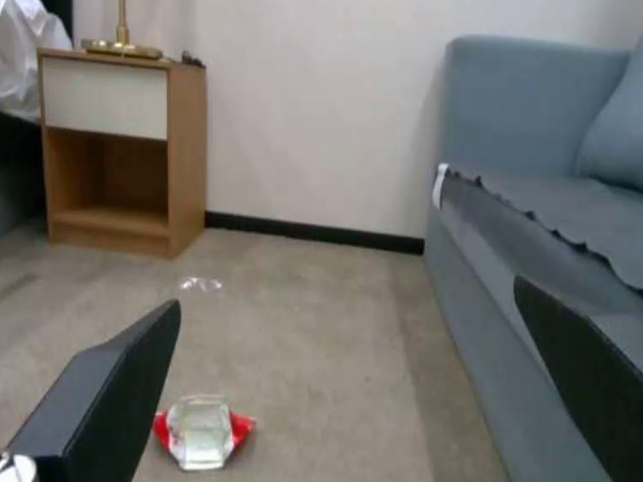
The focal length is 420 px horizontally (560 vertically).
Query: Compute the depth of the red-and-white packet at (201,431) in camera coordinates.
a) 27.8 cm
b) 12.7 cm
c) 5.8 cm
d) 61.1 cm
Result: d
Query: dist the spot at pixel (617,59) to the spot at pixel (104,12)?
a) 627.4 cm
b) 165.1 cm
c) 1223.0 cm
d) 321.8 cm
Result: b
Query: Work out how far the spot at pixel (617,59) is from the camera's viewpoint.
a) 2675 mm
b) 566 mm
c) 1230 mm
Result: c
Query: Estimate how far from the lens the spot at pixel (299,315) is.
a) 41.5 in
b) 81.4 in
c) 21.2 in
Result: a
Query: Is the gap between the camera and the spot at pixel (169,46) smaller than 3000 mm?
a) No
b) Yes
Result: b
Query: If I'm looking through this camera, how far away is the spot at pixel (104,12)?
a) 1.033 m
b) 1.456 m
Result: b
